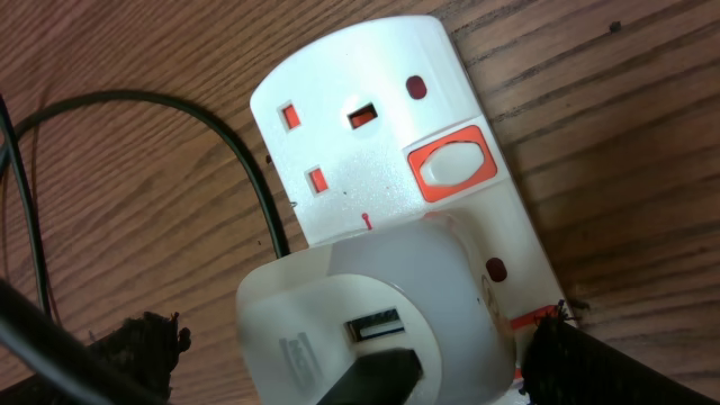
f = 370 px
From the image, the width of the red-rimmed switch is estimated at 2.1 centimetres.
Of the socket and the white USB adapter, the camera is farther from the socket.
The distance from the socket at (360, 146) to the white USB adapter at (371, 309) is 5.0 centimetres.
